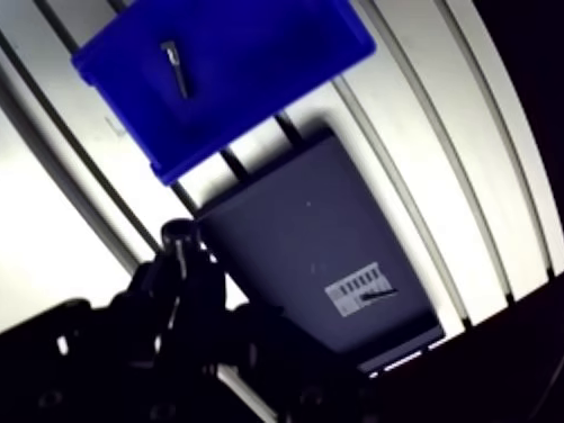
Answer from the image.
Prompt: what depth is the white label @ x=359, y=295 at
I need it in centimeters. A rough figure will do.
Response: 37

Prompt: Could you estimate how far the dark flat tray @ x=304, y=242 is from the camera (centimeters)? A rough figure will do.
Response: 35

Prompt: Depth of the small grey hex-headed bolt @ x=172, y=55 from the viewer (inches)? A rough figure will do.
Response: 11

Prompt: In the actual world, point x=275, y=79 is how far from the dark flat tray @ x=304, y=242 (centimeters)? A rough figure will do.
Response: 13

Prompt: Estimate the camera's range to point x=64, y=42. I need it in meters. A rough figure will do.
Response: 0.29

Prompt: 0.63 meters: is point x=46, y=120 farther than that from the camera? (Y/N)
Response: N

